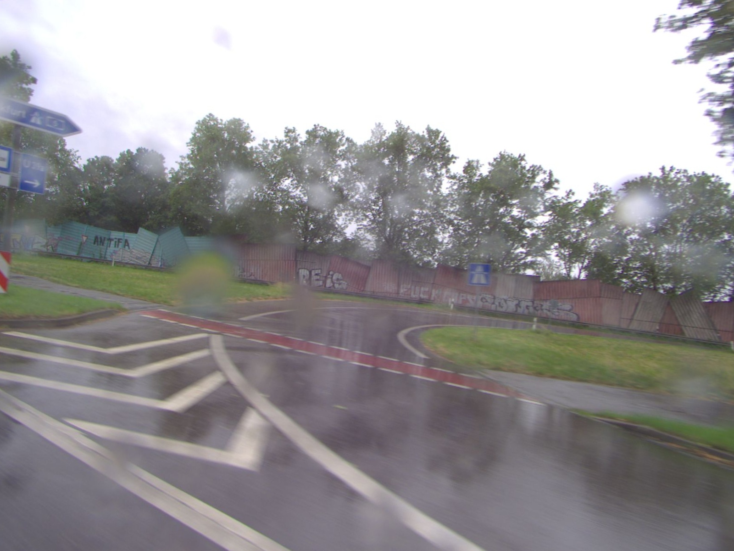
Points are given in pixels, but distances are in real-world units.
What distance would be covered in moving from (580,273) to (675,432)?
46745 mm

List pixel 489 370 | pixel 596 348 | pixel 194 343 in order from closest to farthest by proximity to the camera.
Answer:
1. pixel 194 343
2. pixel 489 370
3. pixel 596 348

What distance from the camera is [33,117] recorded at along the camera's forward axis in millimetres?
11067

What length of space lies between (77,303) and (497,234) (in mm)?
48740

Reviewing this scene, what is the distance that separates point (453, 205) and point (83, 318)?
44.2m

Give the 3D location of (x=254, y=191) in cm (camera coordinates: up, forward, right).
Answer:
(1039, 5815, -1449)

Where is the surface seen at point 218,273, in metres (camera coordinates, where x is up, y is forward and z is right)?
(0.24, 51.95, -17.33)

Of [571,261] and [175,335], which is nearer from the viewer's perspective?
[175,335]

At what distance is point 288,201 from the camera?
179ft

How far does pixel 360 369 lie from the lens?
29.9ft

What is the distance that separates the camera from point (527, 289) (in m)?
49.4

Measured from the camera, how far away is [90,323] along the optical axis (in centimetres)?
919

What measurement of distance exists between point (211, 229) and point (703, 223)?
53.6 metres

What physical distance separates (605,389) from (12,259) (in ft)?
42.1

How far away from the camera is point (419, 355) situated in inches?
526

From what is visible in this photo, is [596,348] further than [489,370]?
Yes

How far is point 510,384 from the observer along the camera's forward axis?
34.2 feet

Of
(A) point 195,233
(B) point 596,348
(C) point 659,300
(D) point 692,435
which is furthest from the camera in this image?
(A) point 195,233

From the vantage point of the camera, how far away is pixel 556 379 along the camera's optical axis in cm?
1155

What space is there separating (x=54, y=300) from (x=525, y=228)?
4703 centimetres

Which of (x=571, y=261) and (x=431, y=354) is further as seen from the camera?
(x=571, y=261)

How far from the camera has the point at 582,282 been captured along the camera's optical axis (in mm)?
48736

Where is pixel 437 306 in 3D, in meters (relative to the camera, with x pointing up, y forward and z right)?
(-2.73, 41.17, 6.35)
